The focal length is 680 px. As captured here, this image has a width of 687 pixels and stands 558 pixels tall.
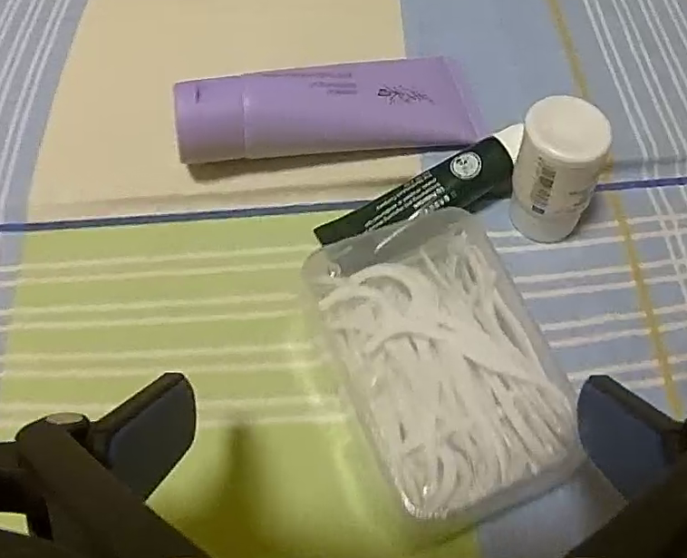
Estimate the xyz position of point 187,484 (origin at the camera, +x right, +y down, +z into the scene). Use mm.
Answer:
(-46, 60, 189)

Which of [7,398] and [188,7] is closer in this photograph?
[7,398]

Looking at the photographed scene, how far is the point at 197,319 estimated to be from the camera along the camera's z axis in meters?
0.213

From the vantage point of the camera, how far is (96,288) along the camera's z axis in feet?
0.715

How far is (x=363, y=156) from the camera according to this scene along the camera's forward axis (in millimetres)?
236

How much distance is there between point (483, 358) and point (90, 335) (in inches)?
4.87

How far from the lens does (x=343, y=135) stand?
22.5cm

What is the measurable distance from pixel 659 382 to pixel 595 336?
26mm

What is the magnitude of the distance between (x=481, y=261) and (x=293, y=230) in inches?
2.59

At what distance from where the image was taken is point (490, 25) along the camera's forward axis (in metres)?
0.267

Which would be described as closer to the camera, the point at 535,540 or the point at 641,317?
the point at 535,540

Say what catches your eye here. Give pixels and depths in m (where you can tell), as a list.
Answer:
- clear floss-pick box [447,368]
- dark green tube [420,196]: 0.221 m

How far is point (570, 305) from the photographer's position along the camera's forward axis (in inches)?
8.31

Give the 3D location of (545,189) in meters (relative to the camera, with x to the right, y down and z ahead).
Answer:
(0.061, -0.027, 0.199)

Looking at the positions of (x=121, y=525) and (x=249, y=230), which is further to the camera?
(x=249, y=230)

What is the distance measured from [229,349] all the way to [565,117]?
12.4 cm

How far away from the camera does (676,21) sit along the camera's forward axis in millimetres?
269

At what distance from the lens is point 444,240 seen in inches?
7.86
